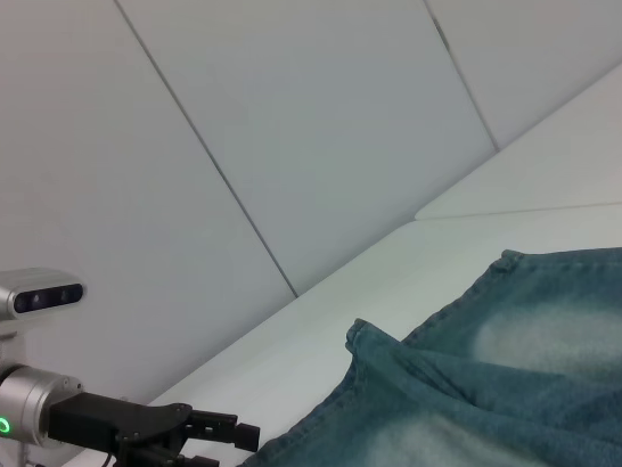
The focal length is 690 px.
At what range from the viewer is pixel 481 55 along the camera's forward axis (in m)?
1.05

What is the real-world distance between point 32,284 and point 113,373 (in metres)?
0.37

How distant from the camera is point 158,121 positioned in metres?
0.88

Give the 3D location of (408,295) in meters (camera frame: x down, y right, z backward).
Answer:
(0.065, 0.102, -0.717)

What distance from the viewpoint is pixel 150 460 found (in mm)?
495

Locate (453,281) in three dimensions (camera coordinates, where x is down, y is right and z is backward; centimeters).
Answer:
(4.8, 14.2, -68.1)

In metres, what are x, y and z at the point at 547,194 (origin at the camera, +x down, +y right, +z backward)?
(-0.044, 0.264, -0.770)

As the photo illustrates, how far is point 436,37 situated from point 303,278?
40.4cm

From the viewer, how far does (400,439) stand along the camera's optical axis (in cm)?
46.4

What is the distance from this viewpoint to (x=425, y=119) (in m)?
1.02

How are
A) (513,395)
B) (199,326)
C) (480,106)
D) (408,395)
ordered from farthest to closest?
(480,106) → (199,326) → (408,395) → (513,395)

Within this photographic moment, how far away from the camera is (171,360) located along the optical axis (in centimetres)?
90.0

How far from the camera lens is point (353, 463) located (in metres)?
0.47

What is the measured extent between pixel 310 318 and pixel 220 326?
15.6cm

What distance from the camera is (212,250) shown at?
91.5 centimetres

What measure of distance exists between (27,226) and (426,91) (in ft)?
1.88

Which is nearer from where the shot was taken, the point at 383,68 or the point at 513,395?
the point at 513,395

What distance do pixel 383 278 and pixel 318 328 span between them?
102 mm

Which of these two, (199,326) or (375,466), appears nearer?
(375,466)

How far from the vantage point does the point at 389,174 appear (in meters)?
1.00

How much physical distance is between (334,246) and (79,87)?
1.281ft

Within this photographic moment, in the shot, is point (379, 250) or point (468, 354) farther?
point (379, 250)

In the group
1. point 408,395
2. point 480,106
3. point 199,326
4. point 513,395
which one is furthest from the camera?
point 480,106
